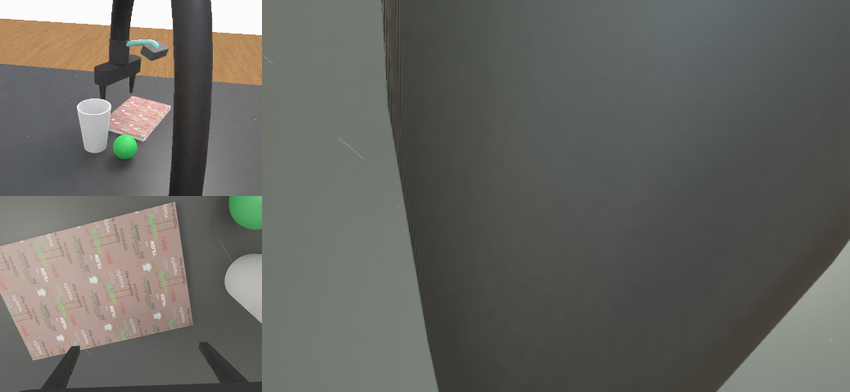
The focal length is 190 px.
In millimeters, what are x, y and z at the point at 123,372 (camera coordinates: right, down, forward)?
(-10, 111, 268)

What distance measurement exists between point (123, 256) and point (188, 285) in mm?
87

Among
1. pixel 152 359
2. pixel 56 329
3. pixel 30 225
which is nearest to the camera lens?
pixel 30 225

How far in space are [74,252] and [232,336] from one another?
0.226m

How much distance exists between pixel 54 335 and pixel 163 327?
132 millimetres

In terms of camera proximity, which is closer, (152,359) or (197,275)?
(197,275)

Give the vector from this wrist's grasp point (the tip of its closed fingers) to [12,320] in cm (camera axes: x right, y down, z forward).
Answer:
(-15.5, -1.5, 6.1)

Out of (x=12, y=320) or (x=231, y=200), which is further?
(x=12, y=320)

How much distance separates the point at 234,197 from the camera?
0.566 ft

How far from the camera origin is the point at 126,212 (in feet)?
0.660

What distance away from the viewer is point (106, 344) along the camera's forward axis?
9.95 inches

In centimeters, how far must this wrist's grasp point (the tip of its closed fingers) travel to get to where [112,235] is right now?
11.4

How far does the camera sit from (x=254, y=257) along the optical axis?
0.196 m

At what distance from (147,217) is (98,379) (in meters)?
0.223

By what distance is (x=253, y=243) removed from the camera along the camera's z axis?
216 mm

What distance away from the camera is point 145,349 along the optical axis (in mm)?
257

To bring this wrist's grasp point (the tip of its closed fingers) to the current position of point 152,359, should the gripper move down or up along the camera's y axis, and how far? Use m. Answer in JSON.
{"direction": "down", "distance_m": 0.042}

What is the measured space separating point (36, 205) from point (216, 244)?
19.7 centimetres

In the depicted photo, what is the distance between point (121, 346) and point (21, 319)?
12.5cm

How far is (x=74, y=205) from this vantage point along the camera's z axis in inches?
7.79

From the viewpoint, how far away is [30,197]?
0.637 ft

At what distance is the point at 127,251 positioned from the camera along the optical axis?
7.94 inches

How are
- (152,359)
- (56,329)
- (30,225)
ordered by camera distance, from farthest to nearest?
(152,359), (56,329), (30,225)

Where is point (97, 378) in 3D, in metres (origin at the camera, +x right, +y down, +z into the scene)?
(-0.047, 0.119, 0.270)

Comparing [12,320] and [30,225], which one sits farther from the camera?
[12,320]

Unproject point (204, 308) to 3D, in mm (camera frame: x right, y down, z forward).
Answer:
(92, 19, 240)

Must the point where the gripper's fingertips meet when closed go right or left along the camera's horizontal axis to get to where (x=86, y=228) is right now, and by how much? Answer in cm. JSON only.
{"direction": "left", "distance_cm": 5.3}
